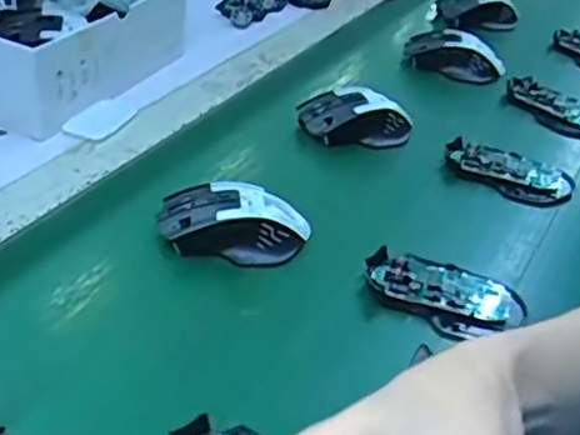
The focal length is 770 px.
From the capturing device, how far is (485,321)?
0.545 m

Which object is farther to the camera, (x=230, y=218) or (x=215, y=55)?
(x=215, y=55)

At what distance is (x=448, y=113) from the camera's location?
789 millimetres

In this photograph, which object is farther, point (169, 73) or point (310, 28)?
point (310, 28)

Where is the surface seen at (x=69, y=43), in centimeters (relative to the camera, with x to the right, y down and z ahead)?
(-19.6, -15.5, 67.8)

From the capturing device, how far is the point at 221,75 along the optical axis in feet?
2.688

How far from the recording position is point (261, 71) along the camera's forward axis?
858 millimetres

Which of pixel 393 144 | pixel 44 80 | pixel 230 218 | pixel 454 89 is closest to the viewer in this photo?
pixel 230 218

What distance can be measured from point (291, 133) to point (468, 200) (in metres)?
0.174

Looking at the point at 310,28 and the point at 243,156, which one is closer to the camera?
the point at 243,156

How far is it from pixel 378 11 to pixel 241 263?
61.1cm

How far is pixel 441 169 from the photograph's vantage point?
0.710 metres

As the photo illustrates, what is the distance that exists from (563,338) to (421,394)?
0.092 metres

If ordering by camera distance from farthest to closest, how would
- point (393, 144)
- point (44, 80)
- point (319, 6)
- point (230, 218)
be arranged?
point (319, 6) > point (393, 144) > point (44, 80) > point (230, 218)

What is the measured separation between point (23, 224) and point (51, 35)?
220 mm

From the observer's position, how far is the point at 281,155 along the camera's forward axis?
701 millimetres

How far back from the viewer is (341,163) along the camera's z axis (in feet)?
2.294

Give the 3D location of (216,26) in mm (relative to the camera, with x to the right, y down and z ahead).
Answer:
(-90, -234, 945)

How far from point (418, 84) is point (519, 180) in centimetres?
20.9

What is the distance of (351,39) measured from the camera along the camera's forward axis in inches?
37.46

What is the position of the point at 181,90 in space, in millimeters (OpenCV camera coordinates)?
(-111, -130, 788)

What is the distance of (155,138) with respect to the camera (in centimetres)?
71.3

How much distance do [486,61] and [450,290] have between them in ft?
1.345
